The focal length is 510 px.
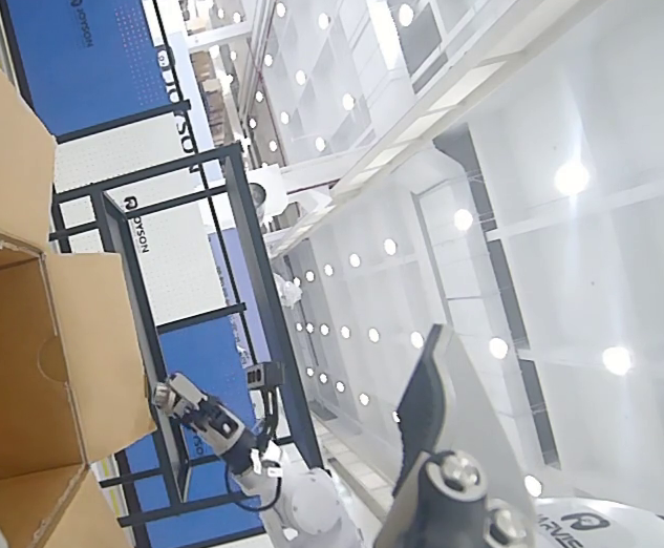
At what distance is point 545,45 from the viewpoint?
193.03 inches

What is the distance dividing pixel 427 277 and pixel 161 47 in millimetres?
3845

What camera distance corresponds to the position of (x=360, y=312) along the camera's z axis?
6917mm

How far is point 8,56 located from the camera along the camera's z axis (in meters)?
3.12

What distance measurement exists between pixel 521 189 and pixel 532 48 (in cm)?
119.3

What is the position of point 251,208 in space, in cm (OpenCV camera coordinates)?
(-18.2, -15.2, 116.8)

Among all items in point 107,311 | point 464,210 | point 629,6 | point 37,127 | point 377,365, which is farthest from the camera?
point 377,365

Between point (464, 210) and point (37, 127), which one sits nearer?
point (37, 127)

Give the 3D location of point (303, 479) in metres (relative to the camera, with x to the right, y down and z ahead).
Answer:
(-0.033, 0.269, 0.659)

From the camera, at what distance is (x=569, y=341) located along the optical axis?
5155mm

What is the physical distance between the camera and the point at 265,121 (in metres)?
6.33

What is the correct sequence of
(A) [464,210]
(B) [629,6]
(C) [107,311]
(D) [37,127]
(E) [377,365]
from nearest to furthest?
(D) [37,127] → (C) [107,311] → (B) [629,6] → (A) [464,210] → (E) [377,365]

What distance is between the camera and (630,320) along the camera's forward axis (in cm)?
479.6

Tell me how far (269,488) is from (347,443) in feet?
20.53

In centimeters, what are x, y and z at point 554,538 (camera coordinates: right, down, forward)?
(18.0, 21.5, 44.9)

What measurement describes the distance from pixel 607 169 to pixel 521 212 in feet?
2.49

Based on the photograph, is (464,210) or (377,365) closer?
(464,210)

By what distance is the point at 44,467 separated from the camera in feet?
1.47

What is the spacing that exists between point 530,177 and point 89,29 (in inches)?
156.89

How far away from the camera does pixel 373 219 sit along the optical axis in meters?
6.60

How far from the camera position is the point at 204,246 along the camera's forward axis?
3345 mm

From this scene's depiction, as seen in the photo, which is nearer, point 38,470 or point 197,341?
point 38,470

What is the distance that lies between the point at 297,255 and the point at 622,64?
377.1cm
